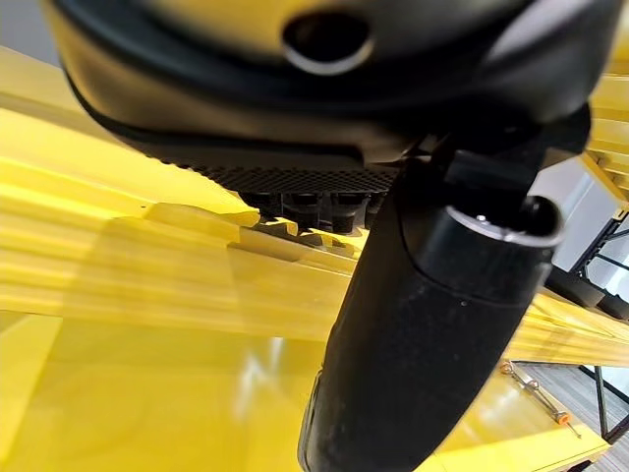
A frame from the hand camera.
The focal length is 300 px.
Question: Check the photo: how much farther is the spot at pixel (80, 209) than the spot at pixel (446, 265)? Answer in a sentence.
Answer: My estimate is 4.5 cm.

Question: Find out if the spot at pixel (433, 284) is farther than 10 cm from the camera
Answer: No

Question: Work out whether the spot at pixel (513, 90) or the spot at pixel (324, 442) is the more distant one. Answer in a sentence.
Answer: I think the spot at pixel (324, 442).

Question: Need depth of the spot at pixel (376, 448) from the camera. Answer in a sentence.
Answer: The depth is 8.3 cm.

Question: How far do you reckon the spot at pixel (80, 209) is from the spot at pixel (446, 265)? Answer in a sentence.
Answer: That's roughly 12.6 cm.

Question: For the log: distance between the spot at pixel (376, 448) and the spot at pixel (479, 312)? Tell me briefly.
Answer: About 5.0 cm apart.

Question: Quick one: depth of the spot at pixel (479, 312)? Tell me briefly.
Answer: About 6.4 cm from the camera.

